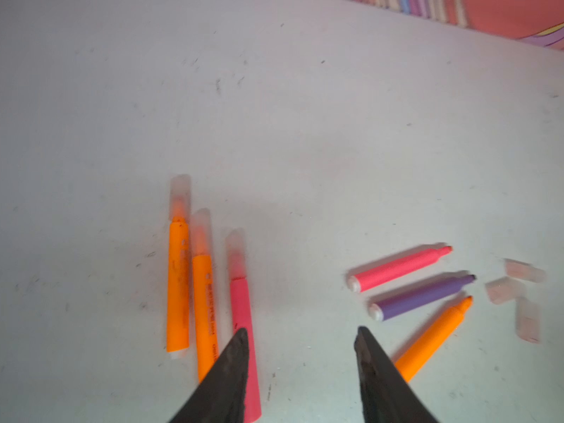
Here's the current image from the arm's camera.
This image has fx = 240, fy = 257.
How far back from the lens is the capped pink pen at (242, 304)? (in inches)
7.7
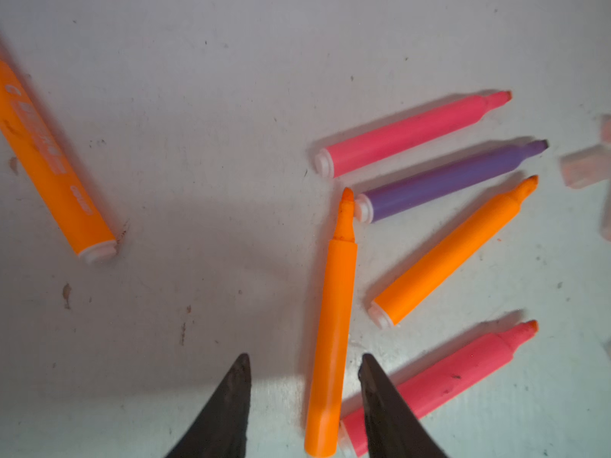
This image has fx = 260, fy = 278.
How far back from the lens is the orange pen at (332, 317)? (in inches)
4.9
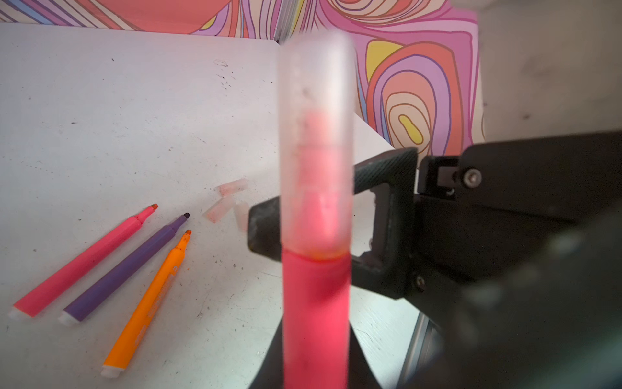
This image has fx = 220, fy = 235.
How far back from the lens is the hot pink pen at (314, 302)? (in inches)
1.9
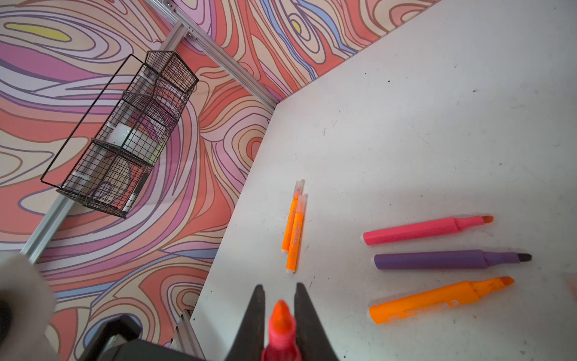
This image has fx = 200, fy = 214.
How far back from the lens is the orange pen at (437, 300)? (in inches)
7.0
